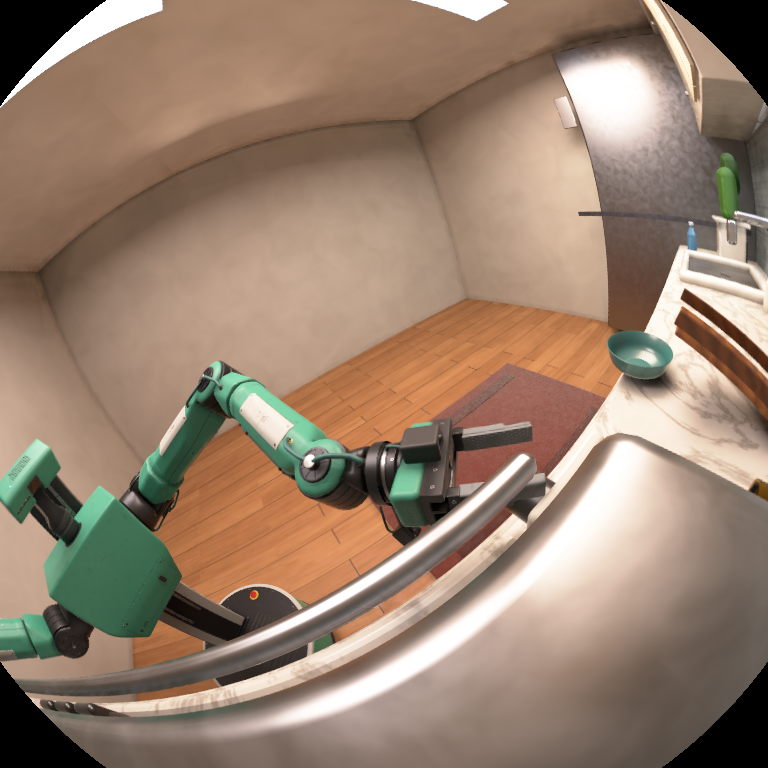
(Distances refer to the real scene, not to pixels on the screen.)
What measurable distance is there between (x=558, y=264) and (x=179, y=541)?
4347mm

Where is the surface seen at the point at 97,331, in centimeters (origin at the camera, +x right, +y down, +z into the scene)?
(-291.9, -53.5, 182.5)

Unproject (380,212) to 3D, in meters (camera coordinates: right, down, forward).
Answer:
(-0.042, -2.053, 2.999)

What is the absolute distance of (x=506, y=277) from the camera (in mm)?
3182

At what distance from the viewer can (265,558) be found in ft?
4.48

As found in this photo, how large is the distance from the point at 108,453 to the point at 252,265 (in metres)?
2.47

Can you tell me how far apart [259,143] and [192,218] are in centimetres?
107.3

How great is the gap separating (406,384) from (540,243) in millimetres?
2123

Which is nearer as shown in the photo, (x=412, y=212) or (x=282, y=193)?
(x=282, y=193)

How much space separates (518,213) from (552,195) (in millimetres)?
501

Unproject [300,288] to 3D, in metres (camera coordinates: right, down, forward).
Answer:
(-0.896, -1.025, 2.862)

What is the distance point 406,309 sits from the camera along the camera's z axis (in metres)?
3.60

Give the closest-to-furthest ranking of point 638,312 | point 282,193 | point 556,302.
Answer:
point 638,312, point 282,193, point 556,302

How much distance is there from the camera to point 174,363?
7.866 feet

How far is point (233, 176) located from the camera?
208.1 centimetres

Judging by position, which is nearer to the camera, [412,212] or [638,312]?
[638,312]

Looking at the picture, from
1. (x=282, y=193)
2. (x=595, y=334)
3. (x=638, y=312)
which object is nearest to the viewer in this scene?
(x=638, y=312)

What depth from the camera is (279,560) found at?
133.8 centimetres

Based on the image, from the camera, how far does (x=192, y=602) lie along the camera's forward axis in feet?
2.06

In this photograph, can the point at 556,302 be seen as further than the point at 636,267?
Yes

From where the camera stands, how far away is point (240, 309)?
2.61 metres

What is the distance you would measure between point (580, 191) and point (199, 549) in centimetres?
430.8

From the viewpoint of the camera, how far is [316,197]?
8.502ft
